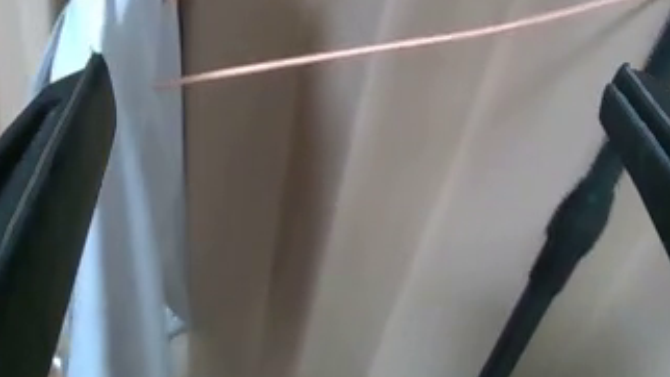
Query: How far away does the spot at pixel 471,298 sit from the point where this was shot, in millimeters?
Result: 845
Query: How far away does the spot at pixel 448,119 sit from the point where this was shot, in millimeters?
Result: 682
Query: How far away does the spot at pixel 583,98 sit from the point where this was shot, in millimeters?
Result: 630
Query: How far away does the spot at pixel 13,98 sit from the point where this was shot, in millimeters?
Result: 752
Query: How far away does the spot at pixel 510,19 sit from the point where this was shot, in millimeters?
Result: 595
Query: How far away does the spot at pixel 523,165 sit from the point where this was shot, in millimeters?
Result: 692
